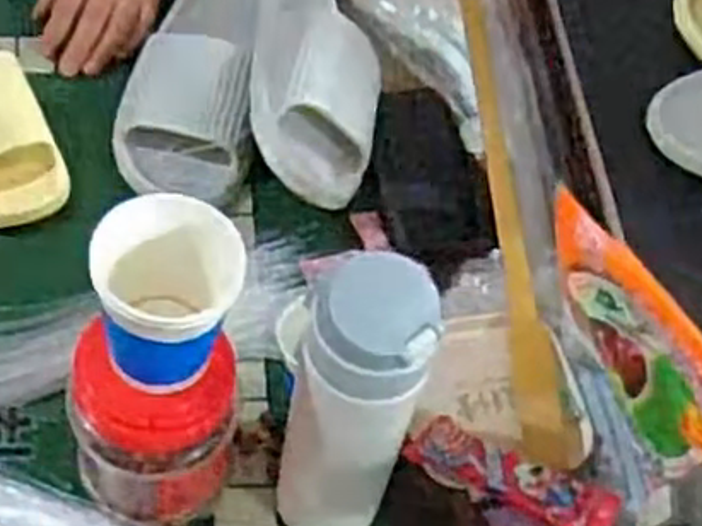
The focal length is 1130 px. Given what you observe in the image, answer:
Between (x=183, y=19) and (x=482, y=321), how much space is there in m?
0.370

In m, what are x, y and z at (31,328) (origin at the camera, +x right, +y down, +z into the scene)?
(-0.228, 0.047, 0.790)

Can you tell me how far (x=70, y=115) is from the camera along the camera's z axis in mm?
888

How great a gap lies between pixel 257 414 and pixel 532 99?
36.6cm

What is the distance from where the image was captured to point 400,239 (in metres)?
0.845

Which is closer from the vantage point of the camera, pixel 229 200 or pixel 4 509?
pixel 4 509

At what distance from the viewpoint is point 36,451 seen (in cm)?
71.2

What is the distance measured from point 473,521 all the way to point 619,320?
0.186 meters

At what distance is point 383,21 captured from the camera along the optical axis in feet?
3.156

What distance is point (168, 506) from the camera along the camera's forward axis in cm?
65.5

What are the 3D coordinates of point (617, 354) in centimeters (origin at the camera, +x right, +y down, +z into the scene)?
(14.2, 5.0, 62.2)

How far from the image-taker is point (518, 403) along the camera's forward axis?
0.696m

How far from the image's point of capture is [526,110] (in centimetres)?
93.4

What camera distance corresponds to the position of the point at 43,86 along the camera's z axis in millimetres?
890

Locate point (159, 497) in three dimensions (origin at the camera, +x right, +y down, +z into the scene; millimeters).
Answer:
(-113, 138, 653)

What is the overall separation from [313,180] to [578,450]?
0.857 ft

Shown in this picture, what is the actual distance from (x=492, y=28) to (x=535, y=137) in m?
0.097

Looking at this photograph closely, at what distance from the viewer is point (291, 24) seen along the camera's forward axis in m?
0.837

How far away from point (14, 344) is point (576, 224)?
395 mm
